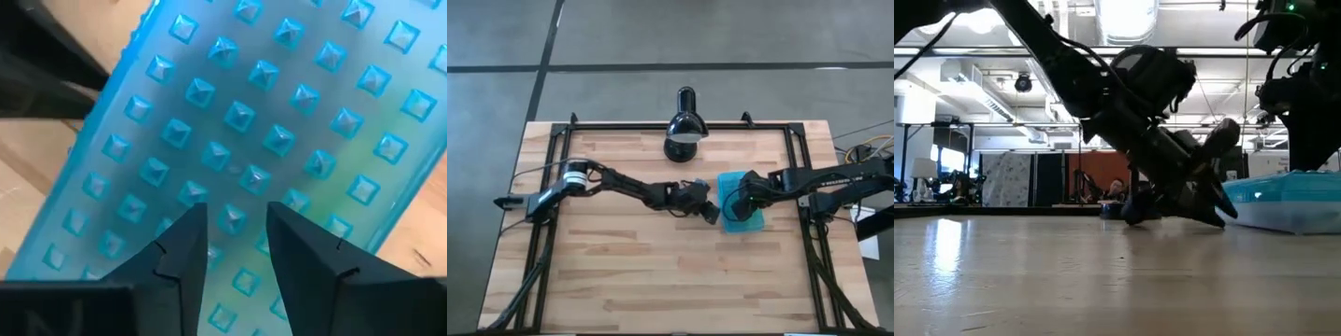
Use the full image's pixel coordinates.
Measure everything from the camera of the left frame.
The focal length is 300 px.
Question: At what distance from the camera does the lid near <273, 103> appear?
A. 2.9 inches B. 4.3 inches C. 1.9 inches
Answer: B.

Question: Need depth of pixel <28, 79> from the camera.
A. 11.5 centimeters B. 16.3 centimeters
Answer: A.

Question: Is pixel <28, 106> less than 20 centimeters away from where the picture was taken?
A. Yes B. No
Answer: A.

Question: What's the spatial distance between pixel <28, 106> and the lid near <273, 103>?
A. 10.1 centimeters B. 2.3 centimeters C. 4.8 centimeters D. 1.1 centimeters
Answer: A.

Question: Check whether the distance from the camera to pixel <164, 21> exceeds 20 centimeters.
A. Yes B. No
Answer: B.

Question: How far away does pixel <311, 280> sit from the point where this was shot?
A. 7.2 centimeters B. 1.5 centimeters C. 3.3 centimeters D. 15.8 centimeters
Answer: A.

